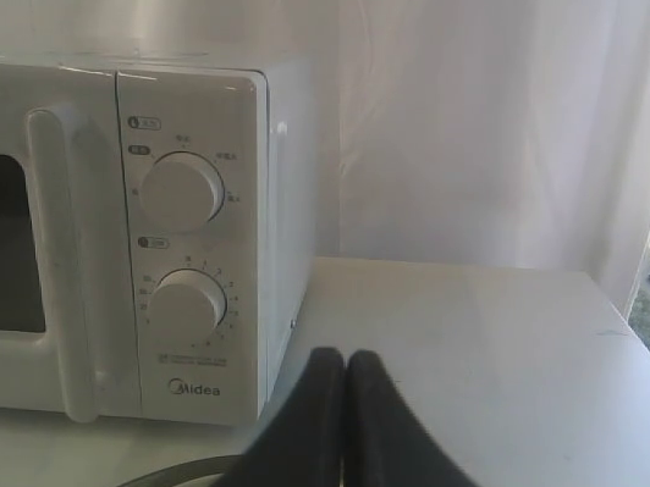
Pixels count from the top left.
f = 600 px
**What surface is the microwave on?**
a plain white tabletop

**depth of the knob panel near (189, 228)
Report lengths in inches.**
12.7

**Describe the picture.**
A Midea microwave with two round knobs stands on a pale surface in front of a light curtain, with dark gripper fingers and part of a round rim at the bottom edge.

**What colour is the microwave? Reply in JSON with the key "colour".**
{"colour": "white"}

